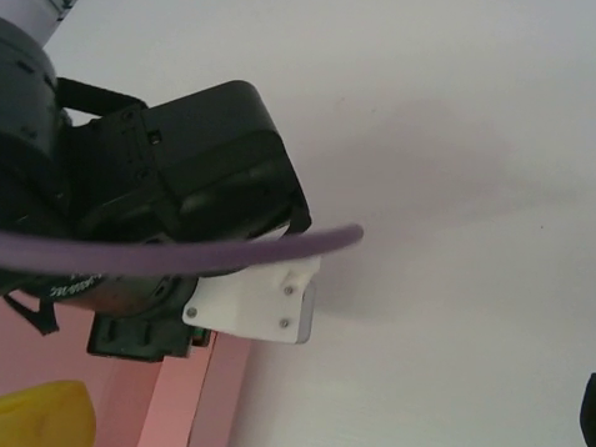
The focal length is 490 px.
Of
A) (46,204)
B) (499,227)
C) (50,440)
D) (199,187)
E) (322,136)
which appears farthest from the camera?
(322,136)

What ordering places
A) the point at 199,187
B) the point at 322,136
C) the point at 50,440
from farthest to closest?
the point at 322,136 → the point at 199,187 → the point at 50,440

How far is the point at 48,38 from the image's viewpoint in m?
0.85

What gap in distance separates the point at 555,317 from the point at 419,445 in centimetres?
12.9

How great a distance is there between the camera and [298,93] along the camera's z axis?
0.53 meters

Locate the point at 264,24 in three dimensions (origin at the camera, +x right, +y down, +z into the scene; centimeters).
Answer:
(-4.1, -24.9, 60.9)

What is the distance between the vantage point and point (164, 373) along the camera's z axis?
0.41 meters

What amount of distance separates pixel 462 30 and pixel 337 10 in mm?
159

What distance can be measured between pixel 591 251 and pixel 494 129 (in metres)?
0.14

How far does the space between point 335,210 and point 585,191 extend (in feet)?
0.67

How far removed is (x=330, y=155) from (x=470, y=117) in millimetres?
134

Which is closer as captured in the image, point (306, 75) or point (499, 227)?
point (499, 227)

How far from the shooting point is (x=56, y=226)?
157 millimetres

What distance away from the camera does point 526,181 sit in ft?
1.26

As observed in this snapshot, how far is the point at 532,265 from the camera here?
0.35 meters

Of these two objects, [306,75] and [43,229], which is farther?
[306,75]

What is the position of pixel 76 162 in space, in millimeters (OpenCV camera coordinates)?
(-80, -22, 184)

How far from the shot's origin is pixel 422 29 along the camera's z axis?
51.1 centimetres

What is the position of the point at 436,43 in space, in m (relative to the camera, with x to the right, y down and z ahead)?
(0.144, -0.188, 0.494)

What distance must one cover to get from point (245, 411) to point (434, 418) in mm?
141

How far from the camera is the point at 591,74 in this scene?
41.1cm

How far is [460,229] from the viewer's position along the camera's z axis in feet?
1.26
